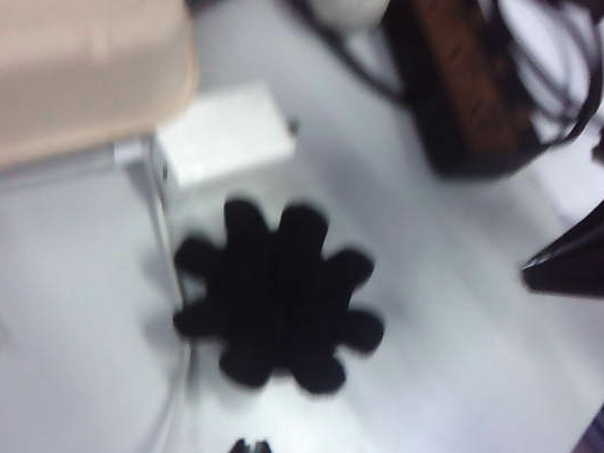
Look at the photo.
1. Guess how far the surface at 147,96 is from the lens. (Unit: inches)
8.7 inches
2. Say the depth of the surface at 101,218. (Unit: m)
0.245 metres
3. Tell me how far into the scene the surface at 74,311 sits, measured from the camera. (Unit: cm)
22.4 centimetres
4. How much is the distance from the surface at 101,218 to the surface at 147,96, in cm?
6.4 centimetres
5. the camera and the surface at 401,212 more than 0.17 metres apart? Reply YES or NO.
YES
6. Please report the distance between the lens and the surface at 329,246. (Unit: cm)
28.9 centimetres
